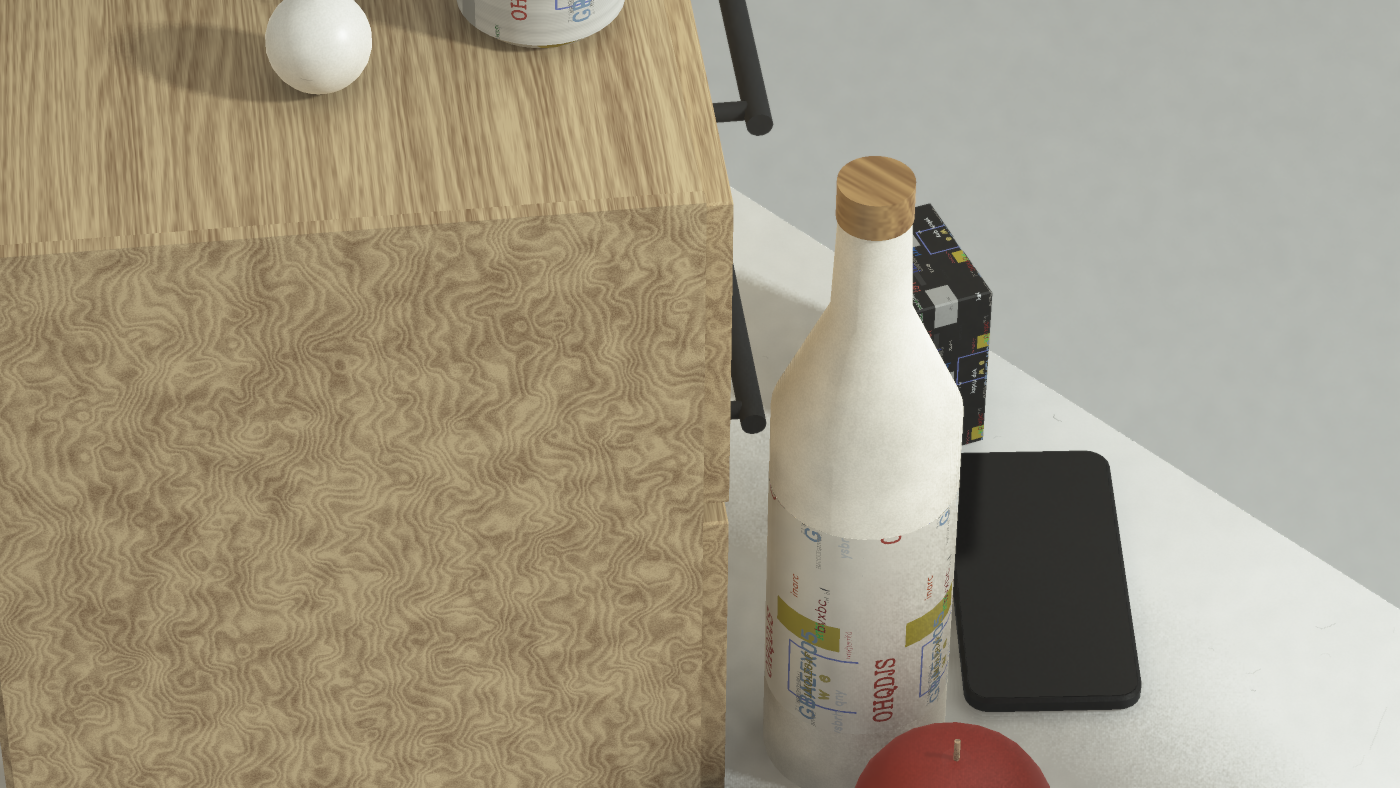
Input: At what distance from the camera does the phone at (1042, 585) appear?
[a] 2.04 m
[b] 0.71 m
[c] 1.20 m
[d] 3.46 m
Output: a
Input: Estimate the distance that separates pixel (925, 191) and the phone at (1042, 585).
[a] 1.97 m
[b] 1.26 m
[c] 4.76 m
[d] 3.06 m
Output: b
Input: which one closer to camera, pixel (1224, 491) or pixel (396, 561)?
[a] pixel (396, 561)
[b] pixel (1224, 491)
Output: a
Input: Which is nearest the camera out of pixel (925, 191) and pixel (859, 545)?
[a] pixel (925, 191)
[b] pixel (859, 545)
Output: b
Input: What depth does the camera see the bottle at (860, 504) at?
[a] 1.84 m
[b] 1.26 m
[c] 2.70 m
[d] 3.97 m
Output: a
